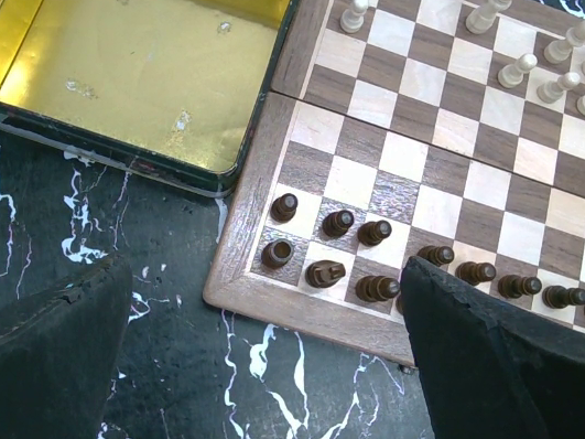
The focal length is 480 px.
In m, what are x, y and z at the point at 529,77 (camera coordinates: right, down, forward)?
(0.173, -0.104, 0.351)

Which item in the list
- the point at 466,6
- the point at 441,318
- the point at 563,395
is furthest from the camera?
the point at 466,6

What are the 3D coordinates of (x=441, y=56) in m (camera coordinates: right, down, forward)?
(0.106, -0.116, 0.342)

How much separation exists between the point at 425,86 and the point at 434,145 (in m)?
0.04

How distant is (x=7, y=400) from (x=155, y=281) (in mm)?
231

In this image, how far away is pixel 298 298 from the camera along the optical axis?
11.55 inches

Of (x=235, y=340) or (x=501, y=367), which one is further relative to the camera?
(x=235, y=340)

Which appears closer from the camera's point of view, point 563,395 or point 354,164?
point 563,395

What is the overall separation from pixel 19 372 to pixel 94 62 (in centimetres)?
28.9

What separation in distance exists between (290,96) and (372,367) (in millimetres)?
187

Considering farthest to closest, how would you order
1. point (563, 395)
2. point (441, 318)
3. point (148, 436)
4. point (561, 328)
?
point (148, 436)
point (441, 318)
point (561, 328)
point (563, 395)

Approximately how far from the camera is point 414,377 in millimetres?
322

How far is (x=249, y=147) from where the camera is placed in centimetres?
30.5

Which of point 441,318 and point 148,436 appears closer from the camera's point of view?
point 441,318

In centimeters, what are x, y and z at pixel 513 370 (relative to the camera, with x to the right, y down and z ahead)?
(3.8, 2.6, 8.3)

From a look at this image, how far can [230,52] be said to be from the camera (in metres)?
0.34

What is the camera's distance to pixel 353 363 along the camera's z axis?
317 mm

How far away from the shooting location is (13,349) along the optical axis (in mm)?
79

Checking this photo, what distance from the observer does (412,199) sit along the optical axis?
317 mm

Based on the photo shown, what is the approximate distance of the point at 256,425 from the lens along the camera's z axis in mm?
299

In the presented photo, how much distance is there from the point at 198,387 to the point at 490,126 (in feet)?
0.87

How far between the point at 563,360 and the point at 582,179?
32.0 centimetres

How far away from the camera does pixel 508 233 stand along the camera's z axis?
0.32 metres
